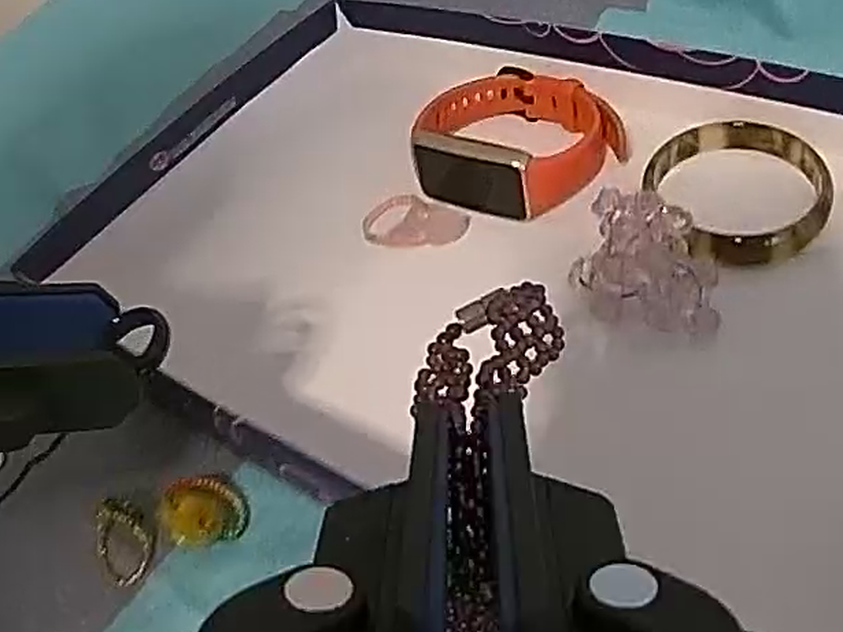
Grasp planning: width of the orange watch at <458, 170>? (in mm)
70 millimeters
